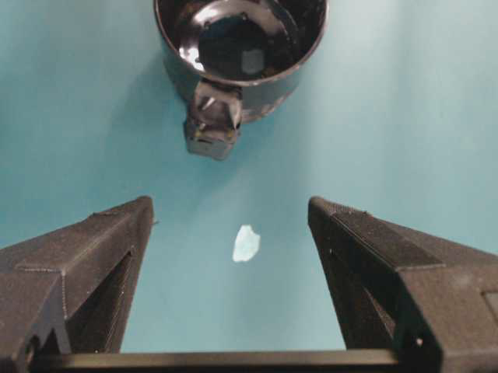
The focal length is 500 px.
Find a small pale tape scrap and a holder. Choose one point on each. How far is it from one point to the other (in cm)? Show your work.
Small pale tape scrap: pixel (247, 244), depth ≈ 24.4 cm
Holder: pixel (264, 93), depth ≈ 20.0 cm
Offset in the image plane ≈ 6.7 cm
Depth offset = 24.4 - 20.0 = 4.4 cm
Distance = √(offset in the image plane² + depth offset²) = √(6.7² + 4.4²) = 8.0 cm
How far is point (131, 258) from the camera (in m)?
0.142
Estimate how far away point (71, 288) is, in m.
0.094
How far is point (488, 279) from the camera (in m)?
0.093
